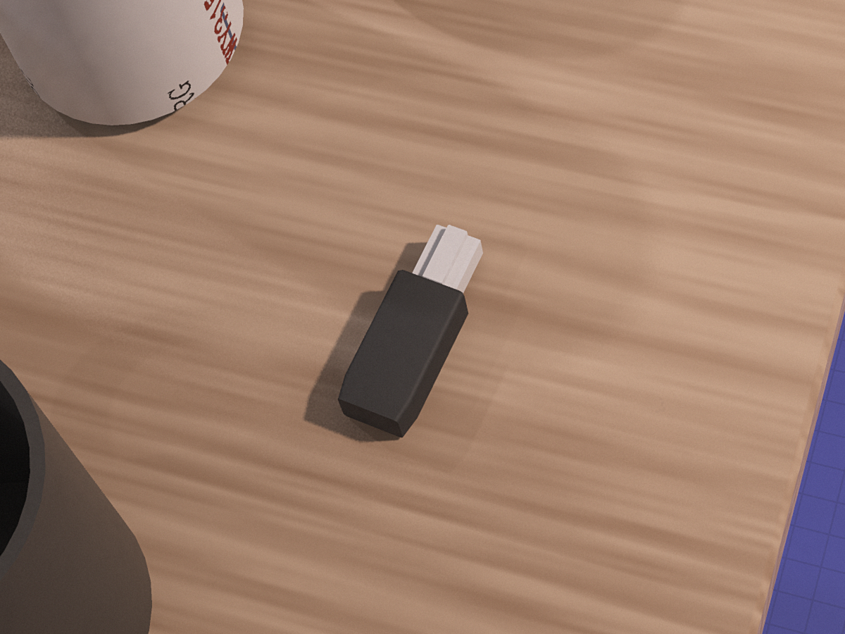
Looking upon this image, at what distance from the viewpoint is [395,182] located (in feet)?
1.668

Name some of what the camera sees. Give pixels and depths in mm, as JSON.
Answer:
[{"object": "plug", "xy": [411, 334], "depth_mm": 477}]

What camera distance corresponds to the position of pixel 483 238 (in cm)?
49.9

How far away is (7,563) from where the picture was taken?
1.261ft

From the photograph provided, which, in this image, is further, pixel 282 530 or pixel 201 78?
pixel 201 78

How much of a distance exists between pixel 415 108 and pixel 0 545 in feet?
0.487

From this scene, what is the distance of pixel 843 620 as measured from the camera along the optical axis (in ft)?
4.428

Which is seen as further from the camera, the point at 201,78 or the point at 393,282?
the point at 201,78

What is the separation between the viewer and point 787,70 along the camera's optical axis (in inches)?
20.03

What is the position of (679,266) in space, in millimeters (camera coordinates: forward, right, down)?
(489, 61, -12)

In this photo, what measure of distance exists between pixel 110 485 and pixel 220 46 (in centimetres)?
11.4

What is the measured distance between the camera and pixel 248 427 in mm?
485

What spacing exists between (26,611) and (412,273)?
0.132 metres

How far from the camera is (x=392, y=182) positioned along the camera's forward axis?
1.668 feet

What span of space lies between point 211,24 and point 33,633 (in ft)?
0.552

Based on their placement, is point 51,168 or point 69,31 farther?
point 51,168

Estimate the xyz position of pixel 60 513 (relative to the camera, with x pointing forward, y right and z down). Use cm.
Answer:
(40.1, -7.1, 3.8)

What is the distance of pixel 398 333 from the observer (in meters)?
0.477
